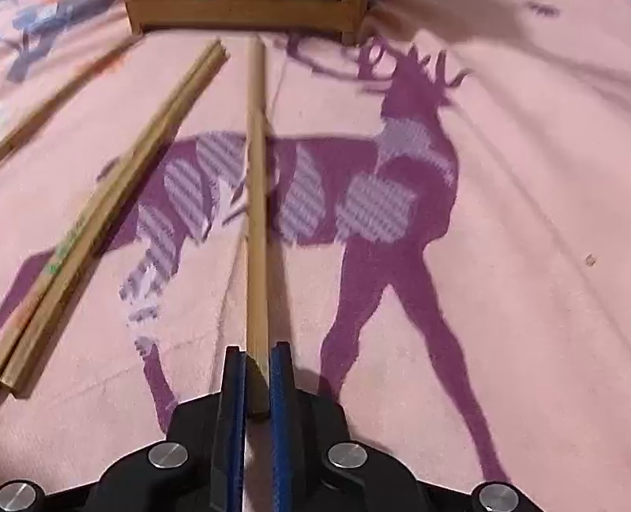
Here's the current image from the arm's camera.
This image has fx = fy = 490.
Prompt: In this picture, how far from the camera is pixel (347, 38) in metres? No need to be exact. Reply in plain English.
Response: That's 0.24 m.

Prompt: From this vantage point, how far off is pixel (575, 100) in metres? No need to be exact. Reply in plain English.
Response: Around 0.20 m.

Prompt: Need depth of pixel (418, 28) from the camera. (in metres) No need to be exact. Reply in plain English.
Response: I'd estimate 0.24 m.

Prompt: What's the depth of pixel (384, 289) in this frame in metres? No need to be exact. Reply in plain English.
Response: Close to 0.15 m.

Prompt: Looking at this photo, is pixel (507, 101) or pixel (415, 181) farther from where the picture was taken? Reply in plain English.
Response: Pixel (507, 101) is the more distant one.

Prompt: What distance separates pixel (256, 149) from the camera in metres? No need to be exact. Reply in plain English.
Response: The camera is 0.18 m from pixel (256, 149).

